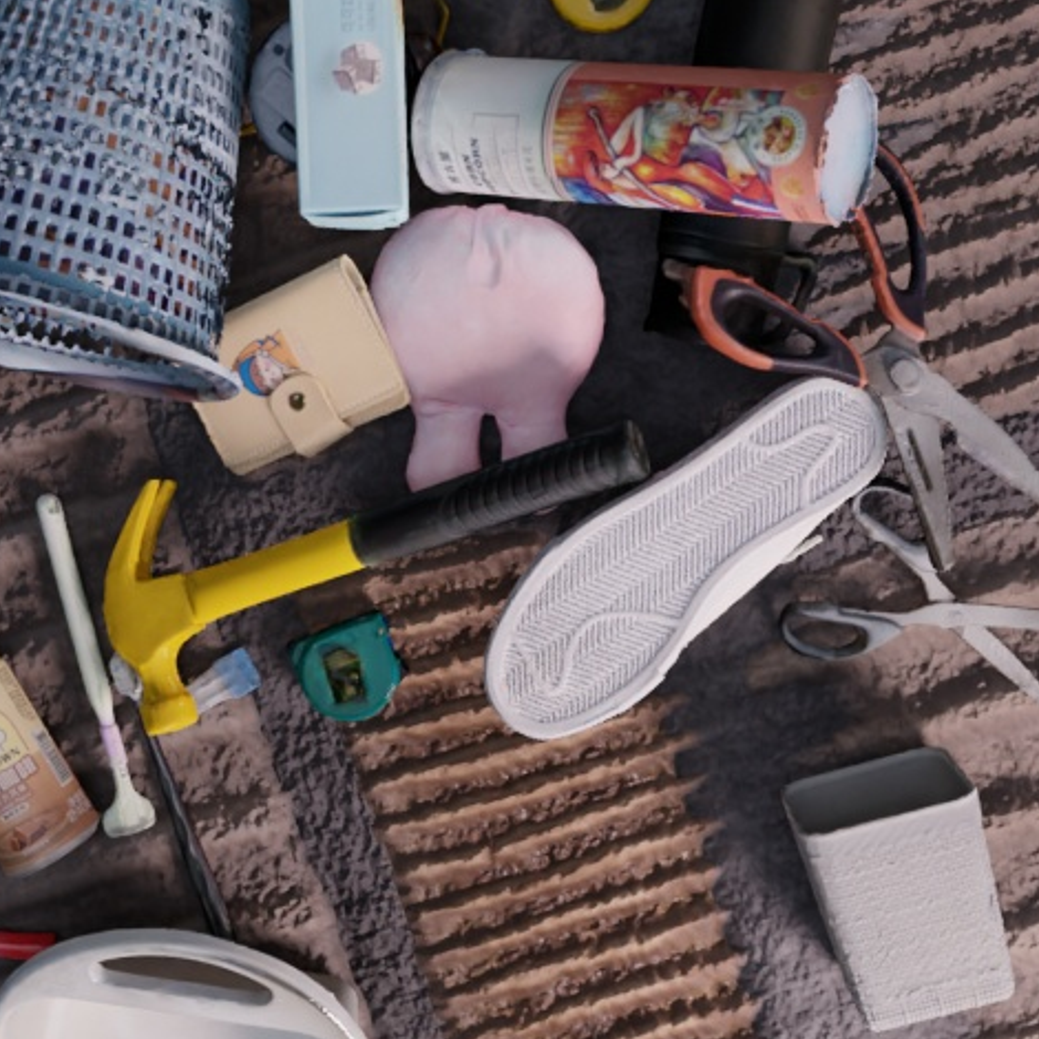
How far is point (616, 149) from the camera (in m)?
0.931
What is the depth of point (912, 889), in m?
0.999
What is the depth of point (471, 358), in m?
1.014
